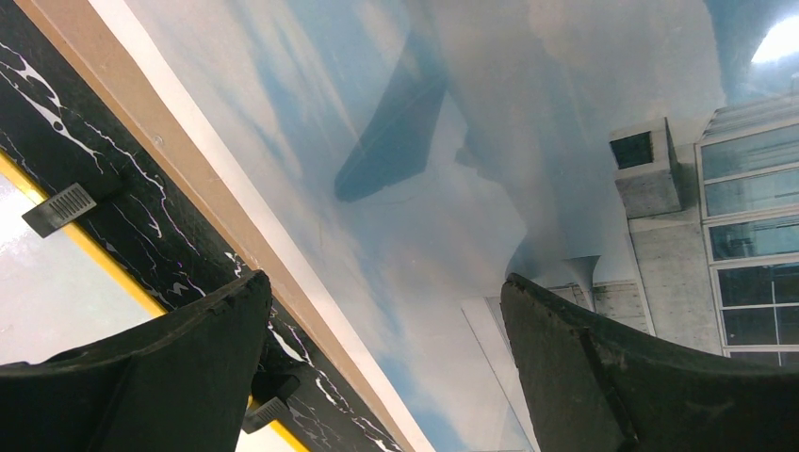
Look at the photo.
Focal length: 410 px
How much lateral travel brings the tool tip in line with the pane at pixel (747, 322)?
Right by 113 millimetres.
